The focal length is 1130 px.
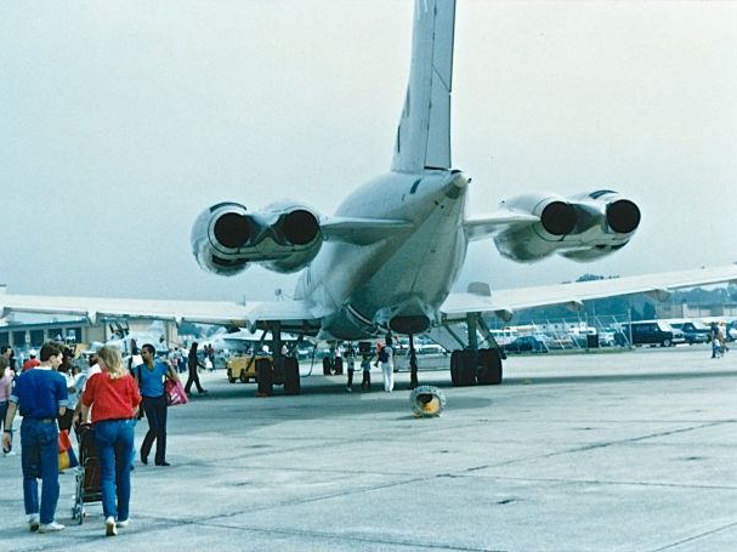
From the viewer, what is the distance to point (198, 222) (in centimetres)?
2243

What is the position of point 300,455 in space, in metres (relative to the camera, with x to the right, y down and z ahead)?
(-0.90, 2.37, 14.95)

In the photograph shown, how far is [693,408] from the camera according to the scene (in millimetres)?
18985

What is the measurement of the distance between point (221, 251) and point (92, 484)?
11765 mm

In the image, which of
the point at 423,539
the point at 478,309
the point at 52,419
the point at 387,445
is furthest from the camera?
the point at 478,309

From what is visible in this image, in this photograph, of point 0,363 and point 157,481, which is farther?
point 0,363

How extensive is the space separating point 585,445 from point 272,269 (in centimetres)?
1096

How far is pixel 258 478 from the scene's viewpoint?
12707mm

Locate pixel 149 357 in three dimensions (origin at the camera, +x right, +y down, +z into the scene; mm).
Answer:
(-2870, 1068, 14859)

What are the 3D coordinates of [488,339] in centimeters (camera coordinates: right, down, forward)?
(344, 181, 3237)

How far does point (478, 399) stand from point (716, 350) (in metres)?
24.3

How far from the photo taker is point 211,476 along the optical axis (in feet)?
43.3

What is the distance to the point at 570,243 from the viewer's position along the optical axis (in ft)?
78.5

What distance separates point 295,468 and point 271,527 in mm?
4021

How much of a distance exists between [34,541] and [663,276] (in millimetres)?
28452

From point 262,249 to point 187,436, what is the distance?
4625 mm

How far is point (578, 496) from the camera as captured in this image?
10.1 meters

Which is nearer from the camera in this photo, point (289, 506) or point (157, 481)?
point (289, 506)

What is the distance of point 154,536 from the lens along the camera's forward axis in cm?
929

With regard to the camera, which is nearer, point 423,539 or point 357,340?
point 423,539

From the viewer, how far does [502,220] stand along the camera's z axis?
22.9 meters

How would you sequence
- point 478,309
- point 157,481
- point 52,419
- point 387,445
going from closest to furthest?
point 52,419 → point 157,481 → point 387,445 → point 478,309

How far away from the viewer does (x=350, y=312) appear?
1165 inches
